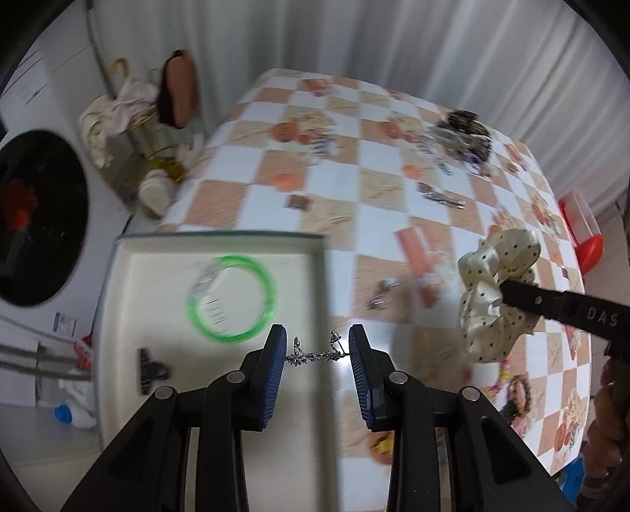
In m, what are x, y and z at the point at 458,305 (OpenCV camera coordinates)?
(0.155, 0.040, 0.235)

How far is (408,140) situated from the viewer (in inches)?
13.39

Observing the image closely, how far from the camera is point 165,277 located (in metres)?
0.203

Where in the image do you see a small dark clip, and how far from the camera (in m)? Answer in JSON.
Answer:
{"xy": [149, 370], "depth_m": 0.158}

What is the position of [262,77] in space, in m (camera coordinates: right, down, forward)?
(-0.118, -0.410, 0.390)

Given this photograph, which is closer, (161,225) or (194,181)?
(161,225)

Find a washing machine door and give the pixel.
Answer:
(35, 220)

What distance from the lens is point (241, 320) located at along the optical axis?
19.9 centimetres

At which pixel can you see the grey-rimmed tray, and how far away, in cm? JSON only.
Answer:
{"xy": [220, 236], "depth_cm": 19.8}

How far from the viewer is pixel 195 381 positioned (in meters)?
0.172

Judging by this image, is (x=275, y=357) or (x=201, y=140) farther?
(x=201, y=140)

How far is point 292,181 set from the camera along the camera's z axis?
0.270 m

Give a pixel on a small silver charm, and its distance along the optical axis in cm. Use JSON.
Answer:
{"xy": [381, 291], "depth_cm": 23.1}

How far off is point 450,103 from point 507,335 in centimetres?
75.2

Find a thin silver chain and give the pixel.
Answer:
(315, 353)

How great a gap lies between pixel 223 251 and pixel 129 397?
0.579 feet

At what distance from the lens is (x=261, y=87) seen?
0.362 metres

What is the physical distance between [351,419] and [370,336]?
0.257 feet

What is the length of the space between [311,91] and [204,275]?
1.277 feet

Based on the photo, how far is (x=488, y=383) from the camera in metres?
0.202

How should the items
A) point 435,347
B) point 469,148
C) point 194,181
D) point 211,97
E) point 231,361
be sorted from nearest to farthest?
1. point 231,361
2. point 435,347
3. point 194,181
4. point 469,148
5. point 211,97

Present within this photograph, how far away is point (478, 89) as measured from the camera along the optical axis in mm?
472

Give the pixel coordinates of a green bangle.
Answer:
[230, 301]
